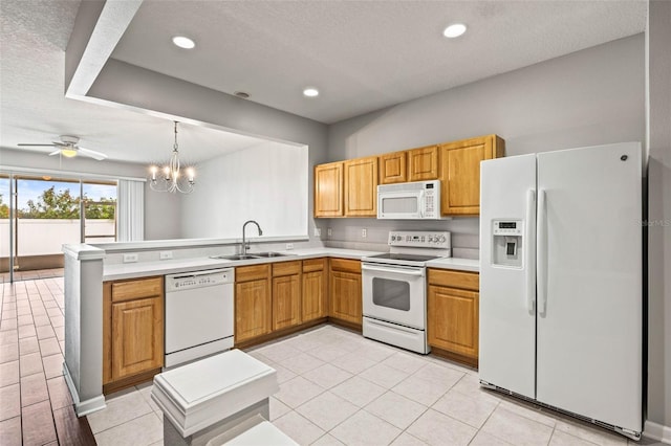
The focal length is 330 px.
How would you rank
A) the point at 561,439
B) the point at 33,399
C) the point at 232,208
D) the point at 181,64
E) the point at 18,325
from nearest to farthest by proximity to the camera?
the point at 561,439, the point at 33,399, the point at 181,64, the point at 18,325, the point at 232,208

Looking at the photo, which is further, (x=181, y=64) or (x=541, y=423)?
(x=181, y=64)

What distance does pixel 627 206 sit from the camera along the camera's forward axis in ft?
6.47

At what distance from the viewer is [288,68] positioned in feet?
10.1

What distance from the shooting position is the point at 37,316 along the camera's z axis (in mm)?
4391

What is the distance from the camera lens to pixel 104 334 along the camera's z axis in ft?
7.90

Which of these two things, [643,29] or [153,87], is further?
[153,87]

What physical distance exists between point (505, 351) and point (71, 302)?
335 centimetres

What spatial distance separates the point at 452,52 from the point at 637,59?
4.55 feet

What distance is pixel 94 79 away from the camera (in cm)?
248

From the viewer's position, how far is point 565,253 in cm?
218

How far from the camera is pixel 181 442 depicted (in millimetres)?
539

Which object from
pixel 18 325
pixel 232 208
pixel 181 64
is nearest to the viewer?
pixel 181 64

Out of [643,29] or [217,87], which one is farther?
[217,87]

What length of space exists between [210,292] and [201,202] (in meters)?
5.58

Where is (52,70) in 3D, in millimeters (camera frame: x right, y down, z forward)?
(-2784, -1503, 3223)

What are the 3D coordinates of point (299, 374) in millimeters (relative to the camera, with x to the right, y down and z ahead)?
(-311, 1302, 2811)

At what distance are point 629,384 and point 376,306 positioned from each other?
6.71 ft

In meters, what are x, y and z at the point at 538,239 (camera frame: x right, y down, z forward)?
(1.41, 0.11, 2.27)

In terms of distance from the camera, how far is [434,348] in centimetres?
319

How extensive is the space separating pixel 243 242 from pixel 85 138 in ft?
13.9

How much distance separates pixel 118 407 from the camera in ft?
7.63

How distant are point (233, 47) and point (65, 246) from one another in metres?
2.16
